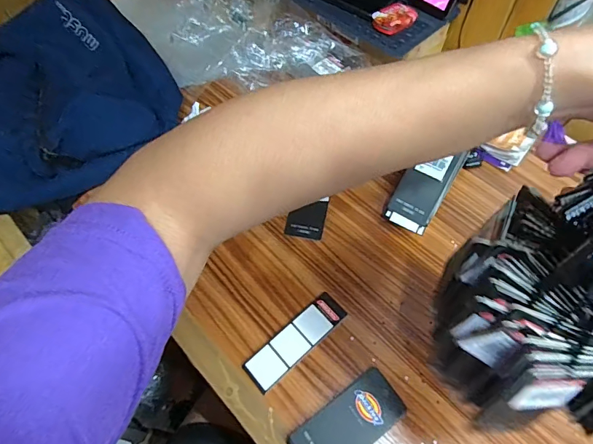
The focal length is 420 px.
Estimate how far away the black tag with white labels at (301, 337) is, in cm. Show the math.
Endpoints: (252, 381), (335, 301)
Physical size ≈ 12.5 cm
Size in the image = √((335 − 252)² + (381 − 301)²) = 115 px
Depth = focal length × physical size ÷ size in the image = 420 × 12.5 ÷ 115 = 45.7 cm
